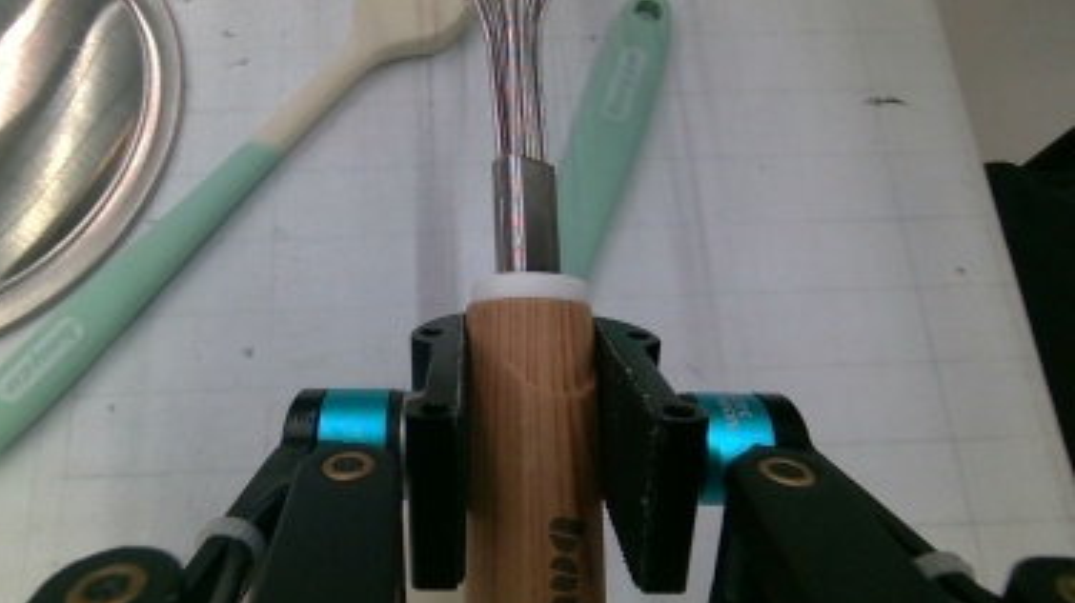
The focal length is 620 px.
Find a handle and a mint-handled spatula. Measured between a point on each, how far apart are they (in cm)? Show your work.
Handle: pixel (610, 124), depth ≈ 16.3 cm
Mint-handled spatula: pixel (404, 27), depth ≈ 17.0 cm
Offset in the image plane ≈ 6.2 cm
Depth offset = 17.0 − 16.3 = 0.7 cm
Total distance = √(offset in the image plane² + depth offset²) = √(6.2² + 0.7²) = 6.2 cm
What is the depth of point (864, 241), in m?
0.163
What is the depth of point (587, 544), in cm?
7.7
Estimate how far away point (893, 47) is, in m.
0.178
